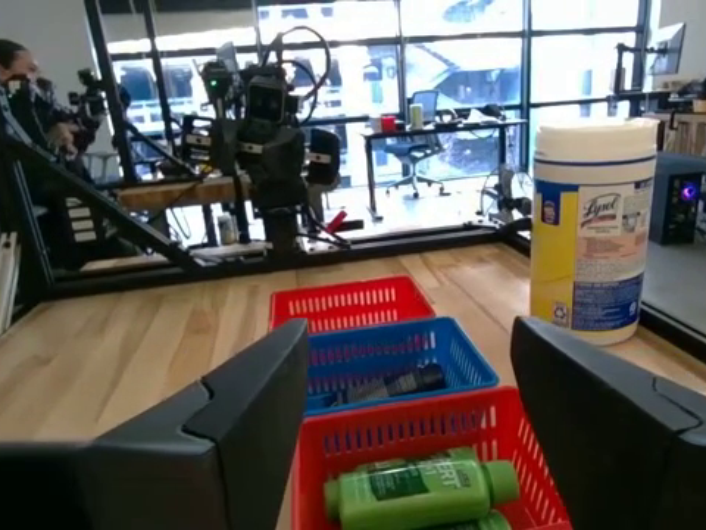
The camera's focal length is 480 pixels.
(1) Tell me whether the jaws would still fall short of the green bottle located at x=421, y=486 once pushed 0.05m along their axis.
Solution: yes
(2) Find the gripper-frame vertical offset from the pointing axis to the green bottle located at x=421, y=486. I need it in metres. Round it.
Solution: down by 0.14m
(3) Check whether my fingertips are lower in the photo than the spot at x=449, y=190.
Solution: yes
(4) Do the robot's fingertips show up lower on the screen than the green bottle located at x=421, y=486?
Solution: no
